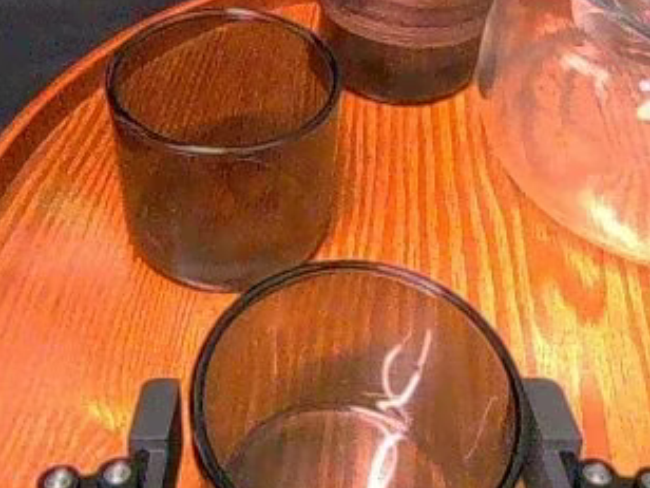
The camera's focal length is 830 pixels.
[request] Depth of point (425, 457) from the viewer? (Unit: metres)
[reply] about 0.202m
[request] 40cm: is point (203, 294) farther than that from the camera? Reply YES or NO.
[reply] NO
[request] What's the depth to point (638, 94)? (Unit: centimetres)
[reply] about 23.2cm
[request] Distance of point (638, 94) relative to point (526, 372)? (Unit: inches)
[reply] about 3.3in
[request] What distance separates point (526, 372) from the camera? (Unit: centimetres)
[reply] about 24.0cm
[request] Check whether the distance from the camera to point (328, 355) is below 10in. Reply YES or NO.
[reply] YES
